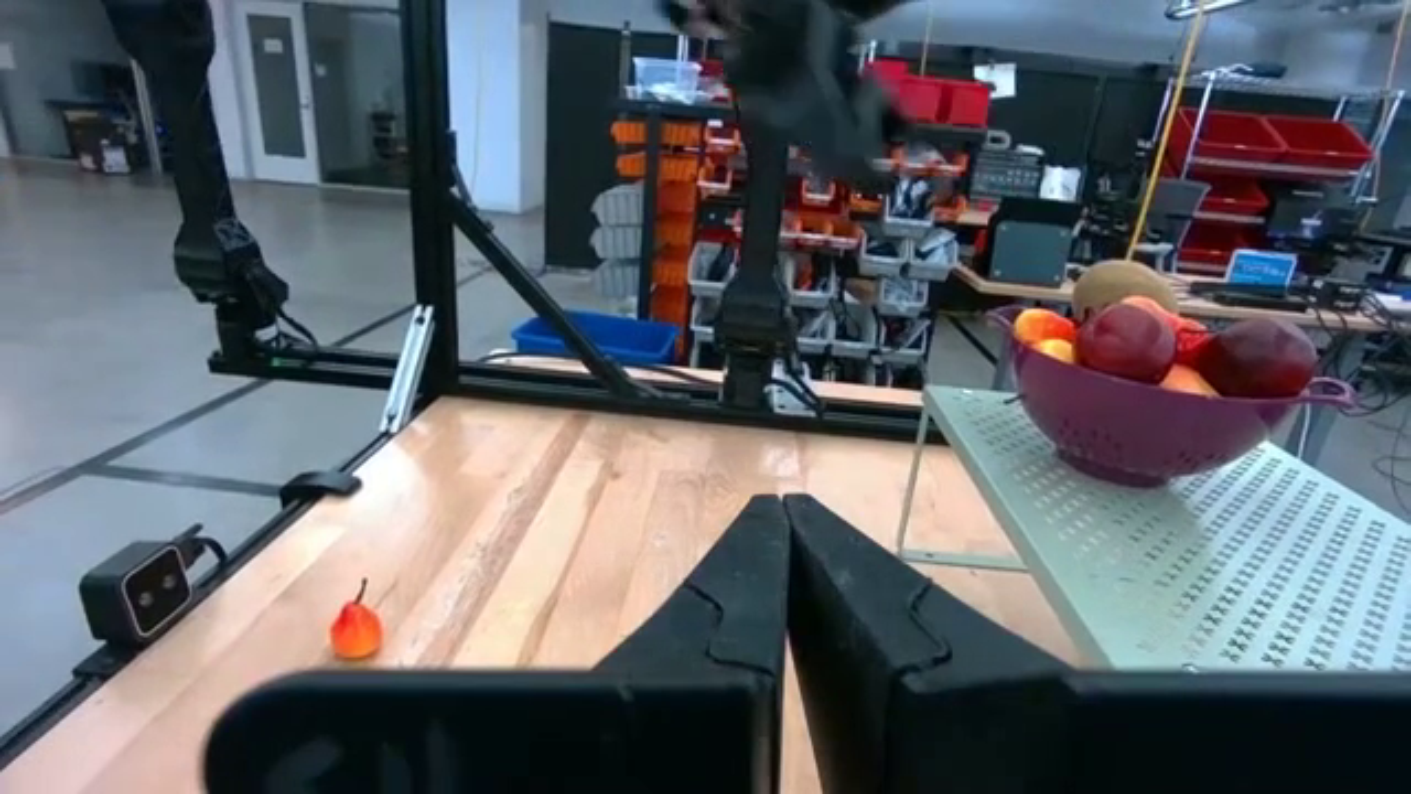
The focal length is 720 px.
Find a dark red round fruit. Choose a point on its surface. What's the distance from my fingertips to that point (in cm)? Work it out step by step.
Where the fingertips would meet: pixel (780, 522), depth ≈ 10.9 cm
Dark red round fruit: pixel (1125, 338), depth ≈ 36.3 cm
Forward = object depth - fingertip depth = 36.3 - 10.9 = 25.4 cm
Right of the fingertips ≈ 20.2 cm
Down from the fingertips ≈ -5.0 cm
Distance = sqrt(forward^2 + right^2 + down^2) = sqrt(25.4^2 + 20.2^2 + (-5.0)^2) = 32.8 cm
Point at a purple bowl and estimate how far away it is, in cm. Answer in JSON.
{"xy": [1138, 433], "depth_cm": 36.9}
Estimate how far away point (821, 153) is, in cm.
34.1
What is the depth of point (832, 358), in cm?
264.8
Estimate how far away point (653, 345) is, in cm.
268.2
